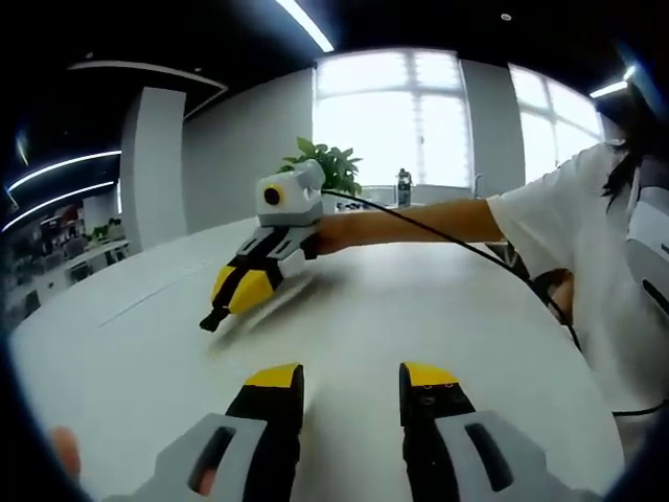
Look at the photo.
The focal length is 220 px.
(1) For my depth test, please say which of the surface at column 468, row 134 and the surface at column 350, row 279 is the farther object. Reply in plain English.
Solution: Comparing how far the surface at column 468, row 134 and the surface at column 350, row 279 are from the camera, the farther is the surface at column 468, row 134.
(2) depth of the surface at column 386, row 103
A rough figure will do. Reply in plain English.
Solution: The distance from the camera to the surface at column 386, row 103 comes out to 6ft.
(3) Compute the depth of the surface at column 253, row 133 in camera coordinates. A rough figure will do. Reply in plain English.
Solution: The surface at column 253, row 133 sits 7ft from the camera.
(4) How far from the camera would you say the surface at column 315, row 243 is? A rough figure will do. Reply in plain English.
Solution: The photo places the surface at column 315, row 243 at a depth of 1ft.
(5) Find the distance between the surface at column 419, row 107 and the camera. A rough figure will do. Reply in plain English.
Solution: Measured from the camera, the surface at column 419, row 107 is 6ft away.
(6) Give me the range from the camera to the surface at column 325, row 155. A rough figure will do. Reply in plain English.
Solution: The estimated depth of the surface at column 325, row 155 from the camera is 3ft.
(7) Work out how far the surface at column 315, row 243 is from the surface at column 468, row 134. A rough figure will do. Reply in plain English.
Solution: Between the surface at column 315, row 243 and the surface at column 468, row 134, the distance is 8ft.
